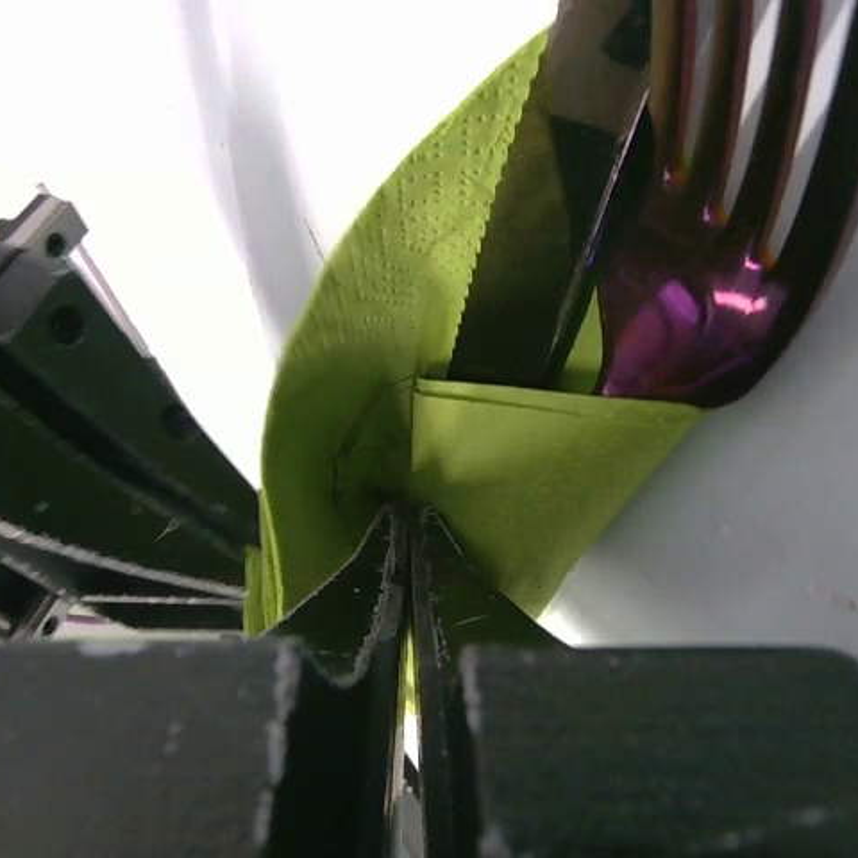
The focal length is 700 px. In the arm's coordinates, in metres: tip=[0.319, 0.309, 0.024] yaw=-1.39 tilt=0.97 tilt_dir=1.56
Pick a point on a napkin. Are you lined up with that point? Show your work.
Napkin: at (526, 474)
Going straight down, the gripper lands at: (457, 488)
Offset right in the image ≈ 0.028 m
Offset up in the image ≈ 0.033 m
Image right, in the arm's axes = (cos(yaw), sin(yaw)) = (cos(-1.39), sin(-1.39)) = (0.180, -0.984)
Image up, in the arm's axes = (-sin(yaw), cos(yaw)) = (0.984, 0.180)
Move = offset right · image right + offset up · image up = 0.028 · (0.180, -0.984) + 0.033 · (0.984, 0.180) = (0.038, -0.022) m
Goal = tip + move = (0.319, 0.309) + (0.038, -0.022) = (0.357, 0.287) m
Distance to move = √(0.038² + (-0.022)²) = 0.044 m
Lined up (within 0.02 m)? 0.044 ≥ 0.02, so no
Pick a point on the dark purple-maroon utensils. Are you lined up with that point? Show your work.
Dark purple-maroon utensils: at (696, 197)
Going straight down, the gripper lands at: (457, 488)
Offset right in the image ≈ 0.043 m
Offset up in the image ≈ 0.083 m
Image right, in the arm's axes = (cos(yaw), sin(yaw)) = (cos(-1.39), sin(-1.39)) = (0.180, -0.984)
Image up, in the arm's axes = (-sin(yaw), cos(yaw)) = (0.984, 0.180)
Move = offset right · image right + offset up · image up = 0.043 · (0.180, -0.984) + 0.083 · (0.984, 0.180) = (0.089, -0.027) m
Goal = tip + move = (0.319, 0.309) + (0.089, -0.027) = (0.408, 0.282) m
Distance to move = √(0.089² + (-0.027)²) = 0.093 m
Lined up (within 0.02 m)? 0.093 ≥ 0.02, so no
